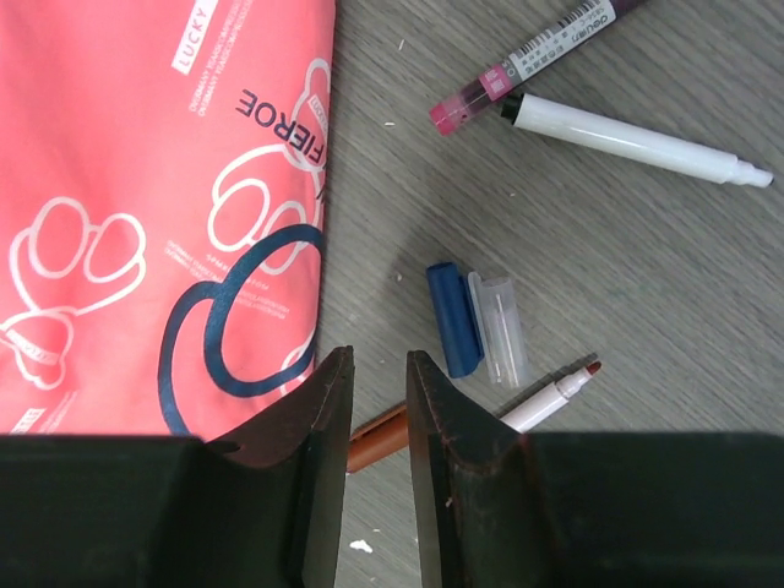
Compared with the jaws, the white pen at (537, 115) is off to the right.
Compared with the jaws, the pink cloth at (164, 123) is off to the left.
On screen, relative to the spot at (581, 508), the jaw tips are higher.
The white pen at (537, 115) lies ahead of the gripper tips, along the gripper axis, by 5.6 centimetres.
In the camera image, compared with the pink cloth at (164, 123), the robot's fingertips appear lower.
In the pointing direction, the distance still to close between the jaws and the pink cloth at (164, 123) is 5.4 centimetres.
